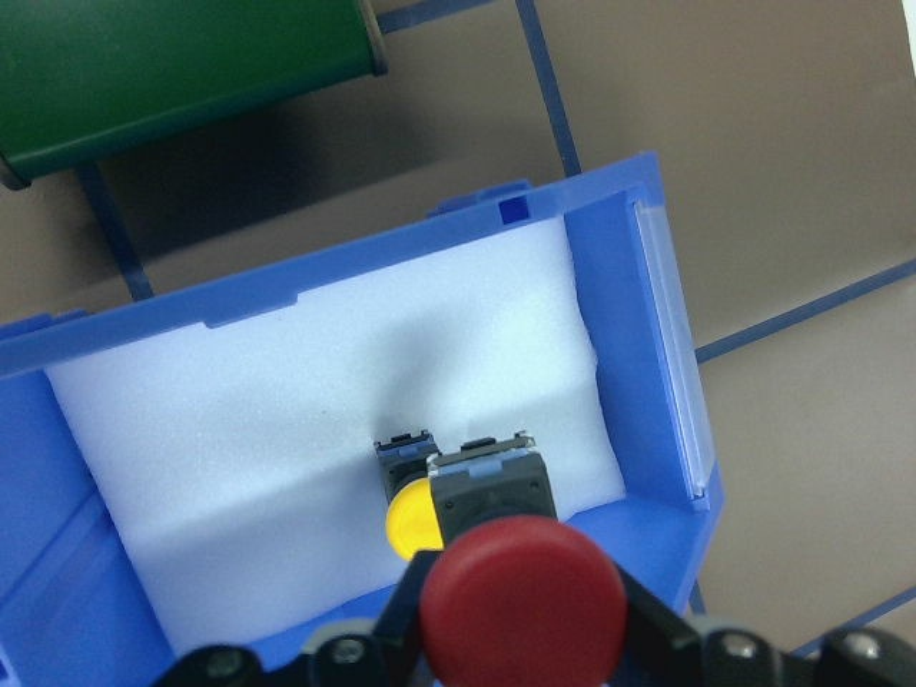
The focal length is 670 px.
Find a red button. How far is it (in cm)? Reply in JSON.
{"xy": [523, 601], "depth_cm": 13.0}
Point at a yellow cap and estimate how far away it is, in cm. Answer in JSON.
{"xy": [411, 525], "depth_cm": 28.9}
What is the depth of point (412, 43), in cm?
34.6
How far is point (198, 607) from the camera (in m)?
0.34
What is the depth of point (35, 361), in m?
0.21
